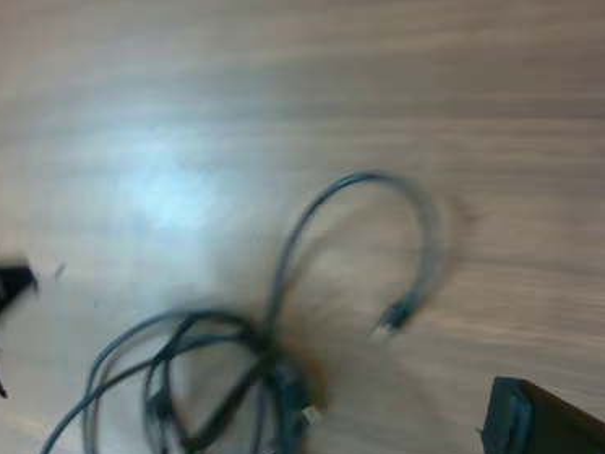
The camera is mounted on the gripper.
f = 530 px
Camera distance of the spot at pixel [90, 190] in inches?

approx. 19 inches

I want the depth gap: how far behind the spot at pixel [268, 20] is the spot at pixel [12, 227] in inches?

approx. 3 inches

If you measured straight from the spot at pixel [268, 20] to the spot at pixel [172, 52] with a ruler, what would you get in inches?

approx. 4 inches

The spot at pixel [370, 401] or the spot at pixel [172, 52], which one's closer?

the spot at pixel [370, 401]

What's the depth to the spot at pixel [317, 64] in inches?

approx. 17 inches

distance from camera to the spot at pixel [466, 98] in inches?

approx. 15 inches

